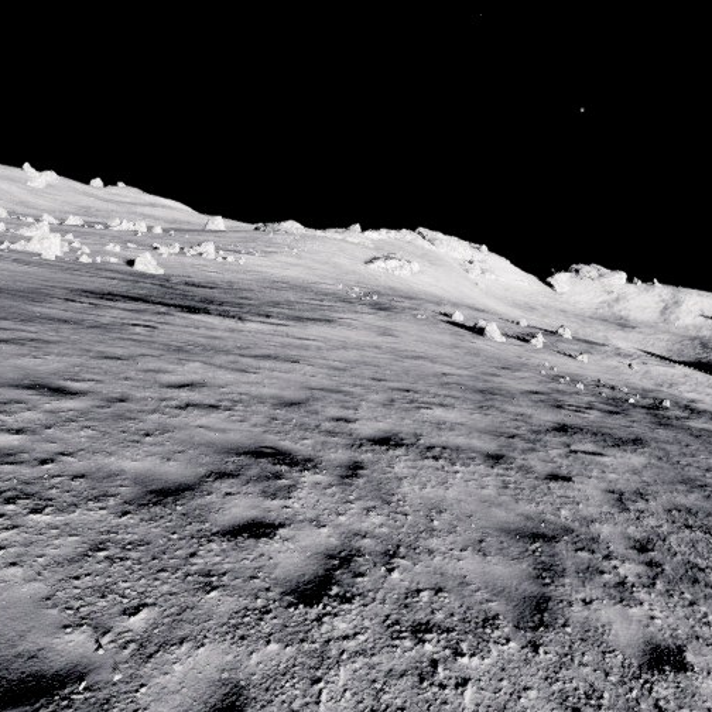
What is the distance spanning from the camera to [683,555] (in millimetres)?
6311

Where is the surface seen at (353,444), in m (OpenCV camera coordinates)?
(-0.02, 1.50, 7.87)

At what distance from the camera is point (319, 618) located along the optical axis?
3950mm

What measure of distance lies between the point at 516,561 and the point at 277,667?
122 inches

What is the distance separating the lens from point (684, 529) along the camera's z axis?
7.19 metres

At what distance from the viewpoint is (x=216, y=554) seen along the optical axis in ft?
14.7

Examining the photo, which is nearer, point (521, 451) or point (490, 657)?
point (490, 657)

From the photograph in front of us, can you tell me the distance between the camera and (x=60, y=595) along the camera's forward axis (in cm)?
368

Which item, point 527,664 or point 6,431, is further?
point 6,431

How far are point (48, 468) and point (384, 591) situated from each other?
13.2 ft

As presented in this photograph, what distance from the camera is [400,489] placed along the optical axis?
657 centimetres

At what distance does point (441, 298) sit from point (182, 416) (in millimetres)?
58129

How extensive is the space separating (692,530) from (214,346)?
37.3 feet

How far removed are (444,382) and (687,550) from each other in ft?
27.5

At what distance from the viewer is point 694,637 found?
183 inches

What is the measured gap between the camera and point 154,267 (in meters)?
29.9

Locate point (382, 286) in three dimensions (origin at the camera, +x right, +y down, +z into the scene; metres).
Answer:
(3.37, -8.86, 56.45)

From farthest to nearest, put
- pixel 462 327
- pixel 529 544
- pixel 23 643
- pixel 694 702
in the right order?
pixel 462 327, pixel 529 544, pixel 694 702, pixel 23 643

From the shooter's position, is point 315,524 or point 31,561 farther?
point 315,524

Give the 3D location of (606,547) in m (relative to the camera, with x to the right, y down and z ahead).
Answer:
(3.36, 2.55, 6.10)

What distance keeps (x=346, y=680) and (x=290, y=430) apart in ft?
15.5

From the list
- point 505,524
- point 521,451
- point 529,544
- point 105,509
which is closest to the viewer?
point 105,509

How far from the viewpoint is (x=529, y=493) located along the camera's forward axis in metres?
7.31
